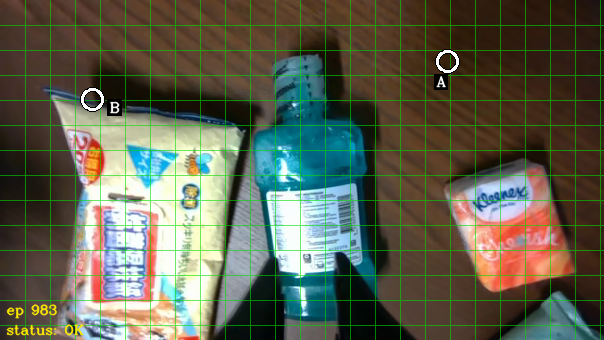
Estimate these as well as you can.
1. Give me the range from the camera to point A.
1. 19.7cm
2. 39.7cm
1. 19.7cm
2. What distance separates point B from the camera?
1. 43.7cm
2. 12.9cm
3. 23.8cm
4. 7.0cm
3. 23.8cm
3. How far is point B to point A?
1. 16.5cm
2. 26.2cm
2. 26.2cm
